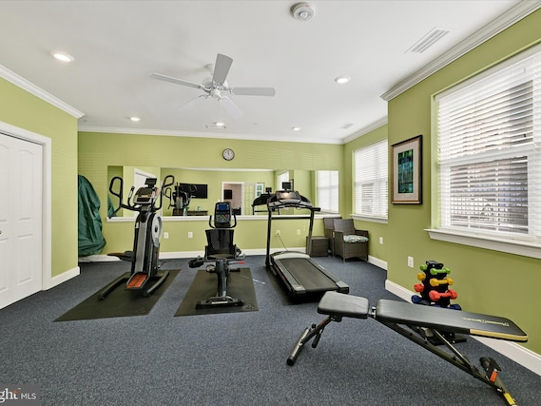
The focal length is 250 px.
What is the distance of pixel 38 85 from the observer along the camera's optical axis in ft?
10.7

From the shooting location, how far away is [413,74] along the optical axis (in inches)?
111

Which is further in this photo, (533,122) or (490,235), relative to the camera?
(490,235)

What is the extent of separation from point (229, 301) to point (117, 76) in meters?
2.93

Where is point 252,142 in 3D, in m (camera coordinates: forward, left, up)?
(5.57, 0.39, 1.35)

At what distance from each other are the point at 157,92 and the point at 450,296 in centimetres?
405

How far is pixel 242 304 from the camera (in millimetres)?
2950

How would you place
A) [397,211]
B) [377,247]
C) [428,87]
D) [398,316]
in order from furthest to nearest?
[377,247] → [397,211] → [428,87] → [398,316]

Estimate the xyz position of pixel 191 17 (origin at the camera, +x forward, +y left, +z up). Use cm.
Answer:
(201, 62, 147)

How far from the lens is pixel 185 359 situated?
6.46 feet

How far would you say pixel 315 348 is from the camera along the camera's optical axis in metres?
2.07

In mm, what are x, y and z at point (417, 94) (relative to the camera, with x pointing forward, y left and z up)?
(2845, -1714, 1258)

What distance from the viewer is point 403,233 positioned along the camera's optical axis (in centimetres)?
312

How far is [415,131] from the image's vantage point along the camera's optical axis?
2.89 metres

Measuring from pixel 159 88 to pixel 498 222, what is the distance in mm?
3955

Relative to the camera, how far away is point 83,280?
3.91 meters

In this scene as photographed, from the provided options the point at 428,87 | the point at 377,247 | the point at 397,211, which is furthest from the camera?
the point at 377,247

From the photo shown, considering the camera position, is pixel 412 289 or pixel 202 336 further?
pixel 412 289

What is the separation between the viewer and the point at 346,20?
6.53ft

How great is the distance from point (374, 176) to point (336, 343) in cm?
357

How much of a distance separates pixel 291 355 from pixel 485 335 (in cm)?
126

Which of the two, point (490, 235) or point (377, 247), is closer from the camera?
point (490, 235)

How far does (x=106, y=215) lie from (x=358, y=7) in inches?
210
